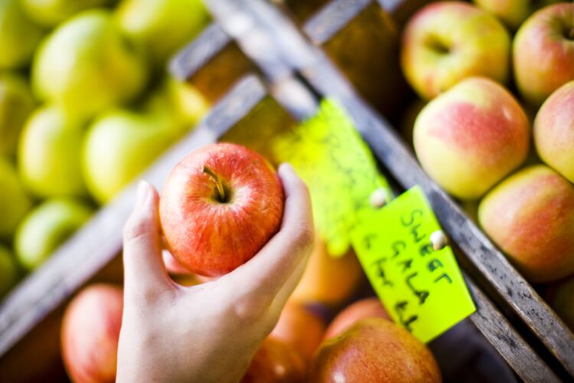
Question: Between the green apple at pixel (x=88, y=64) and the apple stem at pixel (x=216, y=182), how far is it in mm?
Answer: about 245mm

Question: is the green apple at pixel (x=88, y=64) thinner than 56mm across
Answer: no

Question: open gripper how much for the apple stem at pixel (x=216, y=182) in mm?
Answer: about 3mm

